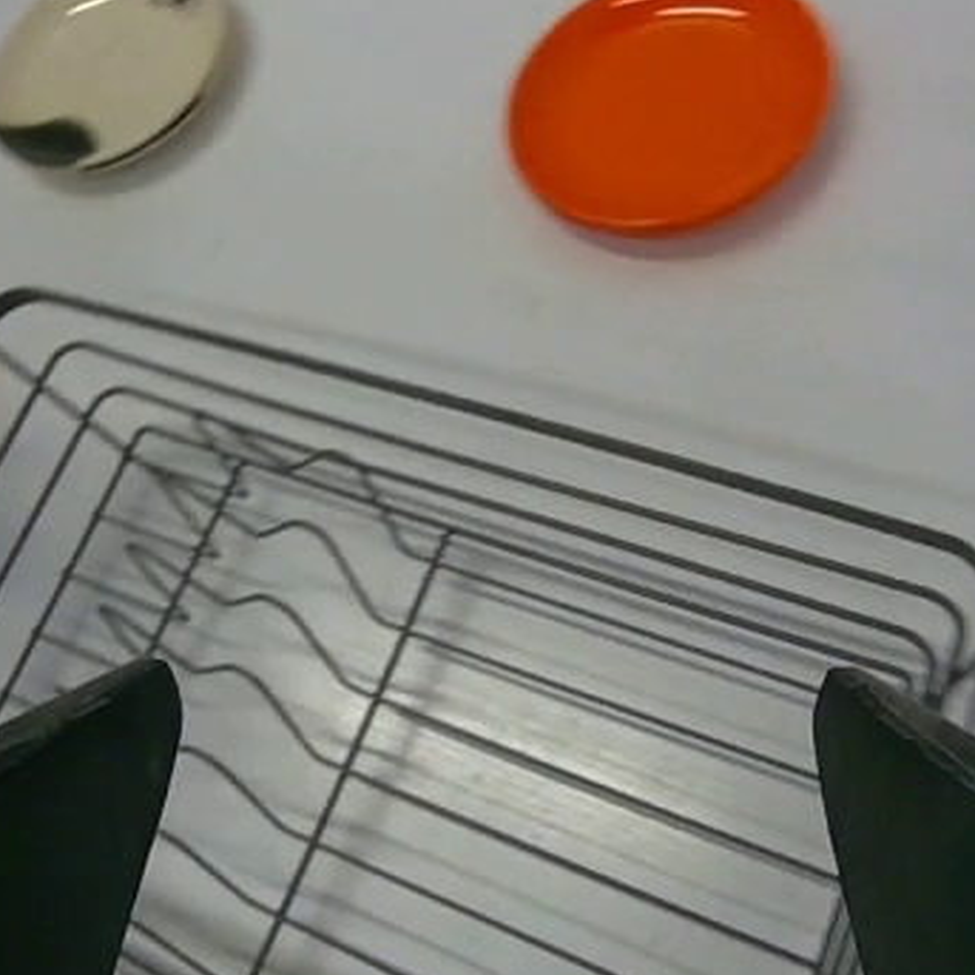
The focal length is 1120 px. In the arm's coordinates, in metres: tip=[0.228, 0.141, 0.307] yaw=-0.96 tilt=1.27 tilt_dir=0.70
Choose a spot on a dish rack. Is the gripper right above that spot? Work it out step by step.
Dish rack: pixel (493, 953)
Spot straight below the gripper: (743, 890)
Gap right in the picture ≈ -0.095 m
Gap up in the picture ≈ -0.020 m
Picture right, in the arm's axes = (cos(yaw), sin(yaw)) = (cos(-0.96), sin(-0.96)) = (0.574, -0.819)
Picture up, in the arm's axes = (-sin(yaw), cos(yaw)) = (0.819, 0.574)
Move = gap right × picture right + gap up × picture up = -0.095 × (0.574, -0.819) + (-0.020) × (0.819, 0.574) = (-0.071, 0.066) m
Goal = tip + move = (0.228, 0.141) + (-0.071, 0.066) = (0.157, 0.207) m
Length of the move = √((-0.071)² + 0.066²) = 0.097 m
Lined up (within 0.02 m)? 0.097 ≥ 0.02, so no
